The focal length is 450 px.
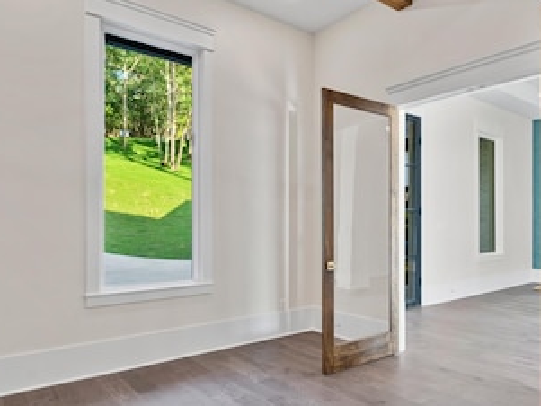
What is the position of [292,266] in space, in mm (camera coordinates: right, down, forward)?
(281, 693, 4884)

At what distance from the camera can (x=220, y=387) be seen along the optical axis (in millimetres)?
3382

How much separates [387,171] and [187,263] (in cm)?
208

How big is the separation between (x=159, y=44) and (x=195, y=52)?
0.31m

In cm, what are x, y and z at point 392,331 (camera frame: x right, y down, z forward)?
(111, 116, 387)

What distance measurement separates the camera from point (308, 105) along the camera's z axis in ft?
16.6

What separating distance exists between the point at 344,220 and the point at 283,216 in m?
1.01

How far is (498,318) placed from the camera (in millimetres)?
4902

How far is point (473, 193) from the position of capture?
6623 mm

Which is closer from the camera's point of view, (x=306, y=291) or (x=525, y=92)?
(x=306, y=291)

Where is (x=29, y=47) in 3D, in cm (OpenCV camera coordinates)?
(-162, -109, 378)

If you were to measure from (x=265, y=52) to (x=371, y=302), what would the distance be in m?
2.74

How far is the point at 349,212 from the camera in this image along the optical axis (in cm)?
404

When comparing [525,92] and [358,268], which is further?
[525,92]

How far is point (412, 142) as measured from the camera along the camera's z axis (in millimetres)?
5776

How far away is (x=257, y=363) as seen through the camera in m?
3.87

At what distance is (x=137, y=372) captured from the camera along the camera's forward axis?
387 centimetres

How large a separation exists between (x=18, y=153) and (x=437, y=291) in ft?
16.3

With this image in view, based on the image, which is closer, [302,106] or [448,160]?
[302,106]

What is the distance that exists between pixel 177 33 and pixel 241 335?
2823 millimetres

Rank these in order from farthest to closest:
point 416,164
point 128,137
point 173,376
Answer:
point 416,164
point 128,137
point 173,376

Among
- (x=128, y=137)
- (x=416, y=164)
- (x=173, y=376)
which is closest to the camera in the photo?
(x=173, y=376)

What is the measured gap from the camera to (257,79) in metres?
4.77
